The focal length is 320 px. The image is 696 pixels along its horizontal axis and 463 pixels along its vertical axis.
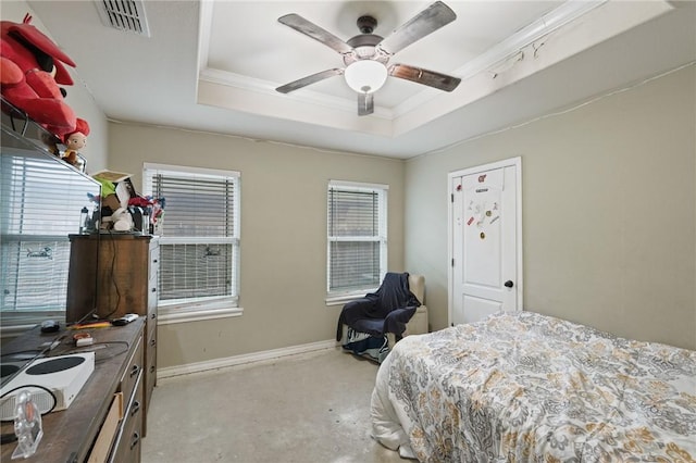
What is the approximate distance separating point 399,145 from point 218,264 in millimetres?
2471

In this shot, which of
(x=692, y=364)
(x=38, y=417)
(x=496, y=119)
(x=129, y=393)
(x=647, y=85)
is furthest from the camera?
(x=496, y=119)

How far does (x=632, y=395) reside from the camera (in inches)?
61.8

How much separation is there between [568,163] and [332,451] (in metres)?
2.85

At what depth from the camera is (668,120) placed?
83.7 inches

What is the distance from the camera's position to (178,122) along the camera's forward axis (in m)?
3.03

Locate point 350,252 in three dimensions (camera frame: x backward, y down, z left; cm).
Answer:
(-421, 28, -4)

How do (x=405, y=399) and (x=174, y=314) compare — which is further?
(x=174, y=314)

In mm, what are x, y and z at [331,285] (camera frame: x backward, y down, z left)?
(-4051, 684, 214)

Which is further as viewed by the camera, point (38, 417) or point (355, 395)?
point (355, 395)

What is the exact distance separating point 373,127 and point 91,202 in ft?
8.37

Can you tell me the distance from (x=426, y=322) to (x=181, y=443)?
8.64ft

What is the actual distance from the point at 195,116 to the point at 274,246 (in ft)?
4.97

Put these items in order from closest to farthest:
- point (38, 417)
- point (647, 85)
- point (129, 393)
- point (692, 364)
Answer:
1. point (38, 417)
2. point (129, 393)
3. point (692, 364)
4. point (647, 85)

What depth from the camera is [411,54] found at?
2.43 m

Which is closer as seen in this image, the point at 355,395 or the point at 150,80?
the point at 150,80

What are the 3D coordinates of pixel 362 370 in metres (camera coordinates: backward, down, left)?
(-3.30, 1.43, -0.15)

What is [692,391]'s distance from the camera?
5.16 ft

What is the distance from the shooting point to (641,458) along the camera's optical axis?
3.73 feet

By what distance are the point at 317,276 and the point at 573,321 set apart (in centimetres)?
256

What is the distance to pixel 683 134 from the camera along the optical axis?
2061mm

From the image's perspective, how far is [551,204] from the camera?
2783 millimetres

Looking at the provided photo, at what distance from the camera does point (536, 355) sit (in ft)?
6.59
